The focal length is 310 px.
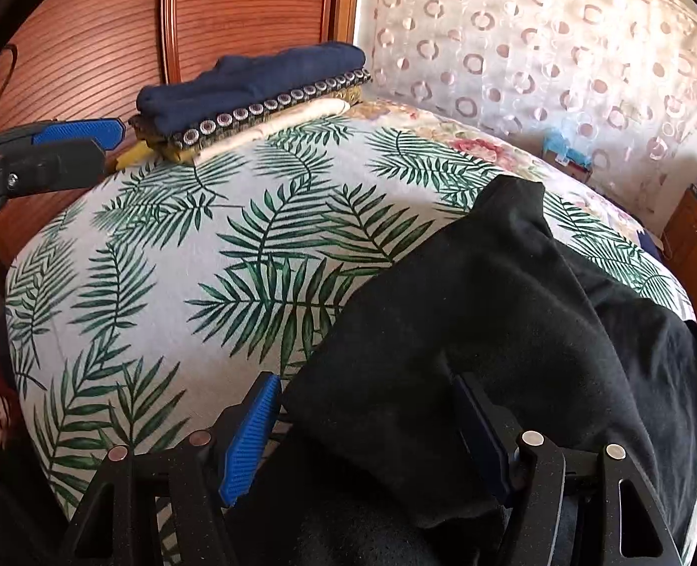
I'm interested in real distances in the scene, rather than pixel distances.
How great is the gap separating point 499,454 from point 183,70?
1035 millimetres

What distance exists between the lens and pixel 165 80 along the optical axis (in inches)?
25.46

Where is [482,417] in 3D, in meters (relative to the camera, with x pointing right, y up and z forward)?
(0.040, -0.040, 0.082)

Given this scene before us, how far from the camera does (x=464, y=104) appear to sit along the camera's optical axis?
169.6cm

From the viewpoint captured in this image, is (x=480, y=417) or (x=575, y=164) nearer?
(x=480, y=417)

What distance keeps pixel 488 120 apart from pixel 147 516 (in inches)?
85.38

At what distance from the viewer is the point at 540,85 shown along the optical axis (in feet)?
4.32

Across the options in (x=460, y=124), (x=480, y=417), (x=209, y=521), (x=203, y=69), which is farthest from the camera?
(x=460, y=124)

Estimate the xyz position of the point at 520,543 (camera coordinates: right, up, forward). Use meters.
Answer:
(0.032, -0.049, 0.037)

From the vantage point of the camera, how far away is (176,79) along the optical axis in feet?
2.17

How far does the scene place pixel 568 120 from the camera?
1.34 m

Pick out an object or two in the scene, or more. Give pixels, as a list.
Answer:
- black garment (493, 318)
- wooden headboard (94, 59)

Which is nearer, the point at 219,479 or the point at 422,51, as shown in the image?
the point at 219,479

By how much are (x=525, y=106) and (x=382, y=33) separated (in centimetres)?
106.8

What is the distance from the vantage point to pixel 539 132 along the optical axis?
1506mm

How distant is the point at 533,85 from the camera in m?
1.35

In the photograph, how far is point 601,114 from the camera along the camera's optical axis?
1.17m

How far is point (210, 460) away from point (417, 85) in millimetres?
2266
